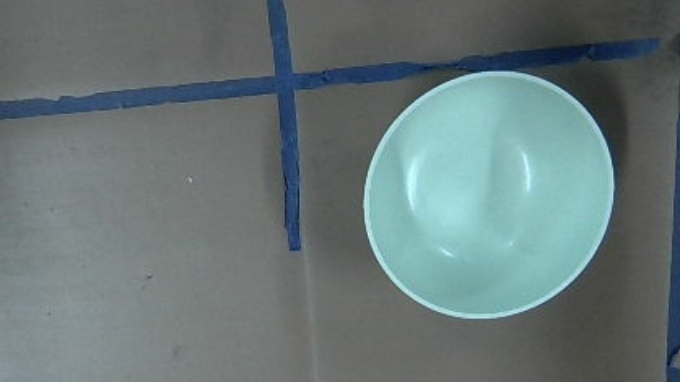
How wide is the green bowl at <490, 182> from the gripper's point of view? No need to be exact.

Approx. 13 centimetres

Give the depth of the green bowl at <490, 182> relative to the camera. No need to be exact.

Approx. 45 centimetres

